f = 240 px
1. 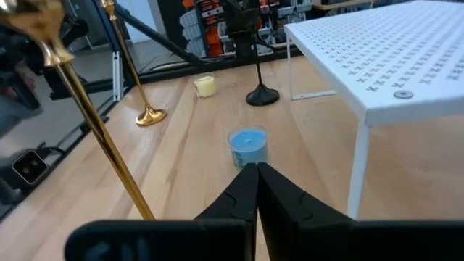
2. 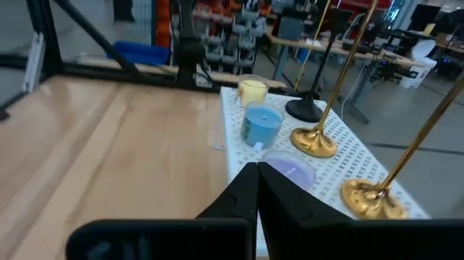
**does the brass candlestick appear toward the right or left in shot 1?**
left

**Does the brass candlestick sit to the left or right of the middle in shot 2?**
right

